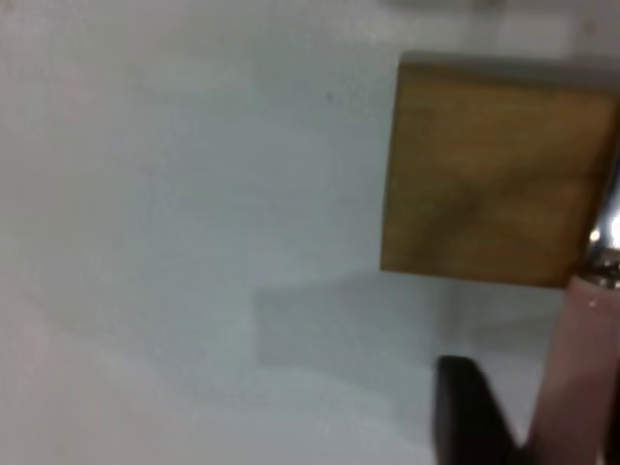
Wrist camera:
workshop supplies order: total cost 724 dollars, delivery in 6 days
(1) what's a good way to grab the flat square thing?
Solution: grip it by opposite edges
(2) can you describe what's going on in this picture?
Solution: it's a blurry close view of a pale, whitish surface with a brown, wood-looking square on it. a tool with a pinkish handle and a shiny metal part comes in at the right edge, partly over the square. there's also a dark shape at the bottom, probably part of the gripper, and some soft shadows on the surface.
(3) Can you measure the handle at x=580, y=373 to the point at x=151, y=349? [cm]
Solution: 11.5 cm.
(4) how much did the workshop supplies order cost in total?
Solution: the order cost 724 dollars in total.
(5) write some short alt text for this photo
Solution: a brown square piece lies on a pale surface beside a tool with a pink handle and a shiny metal shaft.
